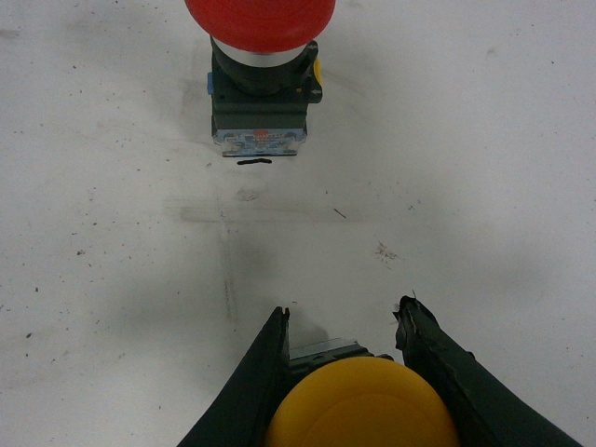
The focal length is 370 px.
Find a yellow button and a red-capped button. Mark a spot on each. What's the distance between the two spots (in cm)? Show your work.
Yellow button: pixel (363, 405), depth ≈ 6.8 cm
Red-capped button: pixel (259, 56), depth ≈ 9.7 cm
Offset across the image ≈ 8.1 cm
Depth offset = 9.7 − 6.8 = 2.9 cm
Distance = √(offset across the image² + depth offset²) = √(8.1² + 2.9²) = 8.6 cm
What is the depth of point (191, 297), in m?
0.143
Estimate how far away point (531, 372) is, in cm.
15.2
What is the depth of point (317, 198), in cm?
15.8
